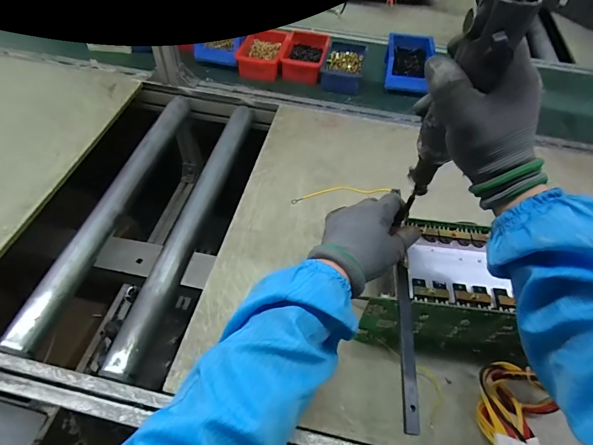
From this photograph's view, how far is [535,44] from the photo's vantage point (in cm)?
110.3

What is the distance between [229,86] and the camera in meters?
0.846

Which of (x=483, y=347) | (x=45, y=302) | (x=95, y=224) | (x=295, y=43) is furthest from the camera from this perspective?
(x=295, y=43)

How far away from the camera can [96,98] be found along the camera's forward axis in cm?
78.0

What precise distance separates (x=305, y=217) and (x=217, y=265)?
167mm

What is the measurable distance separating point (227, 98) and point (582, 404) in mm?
800

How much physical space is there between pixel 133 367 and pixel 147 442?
0.273 meters

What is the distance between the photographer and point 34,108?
2.521ft

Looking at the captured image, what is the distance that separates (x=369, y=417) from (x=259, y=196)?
37.3 centimetres

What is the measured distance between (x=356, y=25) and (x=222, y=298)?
93.4cm

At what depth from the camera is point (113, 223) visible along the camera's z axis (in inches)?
24.69

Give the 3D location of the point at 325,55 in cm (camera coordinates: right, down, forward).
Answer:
(6.9, -39.1, 86.0)

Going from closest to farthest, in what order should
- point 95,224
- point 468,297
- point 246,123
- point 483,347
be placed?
point 468,297, point 483,347, point 95,224, point 246,123

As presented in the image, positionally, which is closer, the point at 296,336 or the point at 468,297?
the point at 296,336

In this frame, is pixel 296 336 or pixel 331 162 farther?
pixel 331 162

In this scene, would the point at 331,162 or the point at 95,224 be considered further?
the point at 331,162

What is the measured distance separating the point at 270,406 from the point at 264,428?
0.57 inches

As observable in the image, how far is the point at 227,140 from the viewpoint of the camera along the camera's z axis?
0.758 m

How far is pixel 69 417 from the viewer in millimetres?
432

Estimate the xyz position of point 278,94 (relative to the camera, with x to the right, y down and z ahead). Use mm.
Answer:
(-41, -292, 836)

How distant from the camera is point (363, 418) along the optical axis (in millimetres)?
442

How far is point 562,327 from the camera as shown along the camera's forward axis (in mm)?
259

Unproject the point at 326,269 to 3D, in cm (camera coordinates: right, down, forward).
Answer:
(2.8, 4.4, 34.3)
